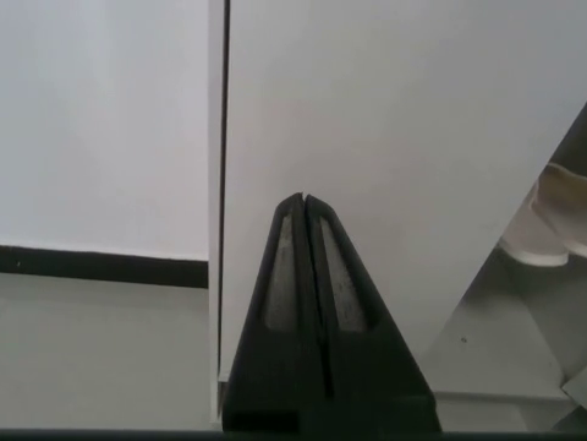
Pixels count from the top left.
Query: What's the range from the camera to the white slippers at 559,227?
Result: 17.3 in
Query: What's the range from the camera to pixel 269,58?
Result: 8.8 in
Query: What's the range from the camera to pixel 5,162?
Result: 22.1 in
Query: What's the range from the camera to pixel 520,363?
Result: 22.1 in
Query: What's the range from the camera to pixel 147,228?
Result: 25.4 in
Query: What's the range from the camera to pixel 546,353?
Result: 22.7 in
